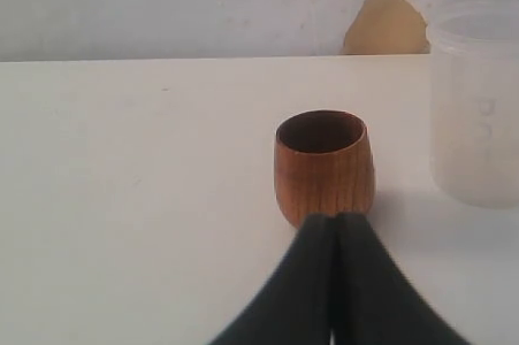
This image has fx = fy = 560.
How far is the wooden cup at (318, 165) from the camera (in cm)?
39.0
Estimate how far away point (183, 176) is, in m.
0.51
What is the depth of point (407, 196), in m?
0.46
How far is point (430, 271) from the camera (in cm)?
38.3
